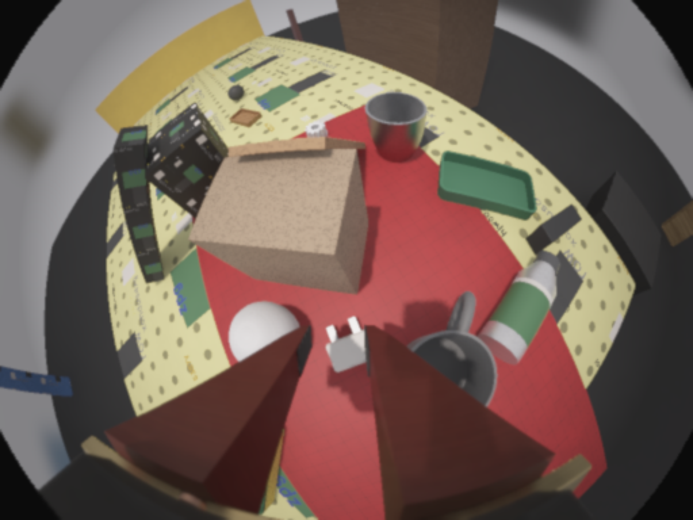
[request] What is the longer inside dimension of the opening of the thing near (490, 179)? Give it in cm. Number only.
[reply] 11.9
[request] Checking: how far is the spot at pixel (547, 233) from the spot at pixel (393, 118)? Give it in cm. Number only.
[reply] 23.2
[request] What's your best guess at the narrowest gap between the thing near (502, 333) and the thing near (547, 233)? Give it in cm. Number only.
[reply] 1.1
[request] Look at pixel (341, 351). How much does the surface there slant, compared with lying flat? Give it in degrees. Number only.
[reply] 0
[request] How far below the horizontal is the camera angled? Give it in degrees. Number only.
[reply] 68
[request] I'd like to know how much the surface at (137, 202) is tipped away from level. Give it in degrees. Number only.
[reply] 90
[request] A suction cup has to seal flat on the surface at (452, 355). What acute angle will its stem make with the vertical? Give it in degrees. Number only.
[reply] 1
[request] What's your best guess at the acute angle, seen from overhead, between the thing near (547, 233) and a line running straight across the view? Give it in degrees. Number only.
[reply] 23
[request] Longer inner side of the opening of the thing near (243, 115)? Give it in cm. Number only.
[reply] 6.7
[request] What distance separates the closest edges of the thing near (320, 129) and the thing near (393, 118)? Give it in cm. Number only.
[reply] 7.3
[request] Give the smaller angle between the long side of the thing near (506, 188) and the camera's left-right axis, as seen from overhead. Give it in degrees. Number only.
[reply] 15
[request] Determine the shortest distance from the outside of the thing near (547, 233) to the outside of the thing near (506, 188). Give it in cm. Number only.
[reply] 1.8
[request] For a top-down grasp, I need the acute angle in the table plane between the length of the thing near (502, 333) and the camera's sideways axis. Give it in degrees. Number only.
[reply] 45
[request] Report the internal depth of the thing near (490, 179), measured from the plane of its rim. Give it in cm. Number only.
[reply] 1.6
